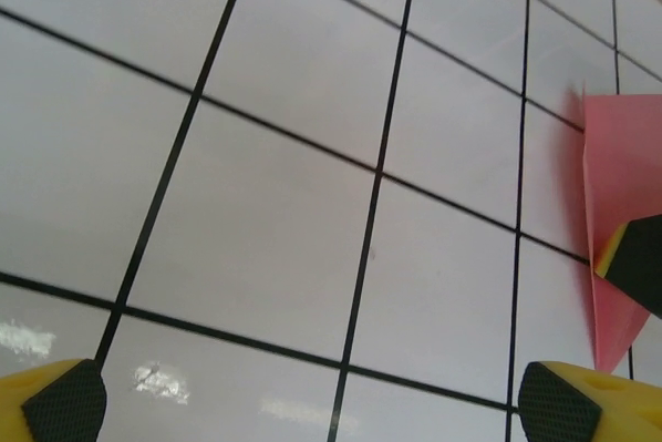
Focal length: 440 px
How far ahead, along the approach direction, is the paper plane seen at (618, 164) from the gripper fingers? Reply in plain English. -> The forward distance from the fingertips along the tool axis to the paper plane seen at (618, 164) is 22.4cm.
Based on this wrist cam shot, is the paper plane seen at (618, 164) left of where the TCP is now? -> no
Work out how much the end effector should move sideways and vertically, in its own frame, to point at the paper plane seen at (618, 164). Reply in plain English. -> To center the paper plane seen at (618, 164) on the tool axis, the gripper moves 21.7cm right and 2.7cm down.
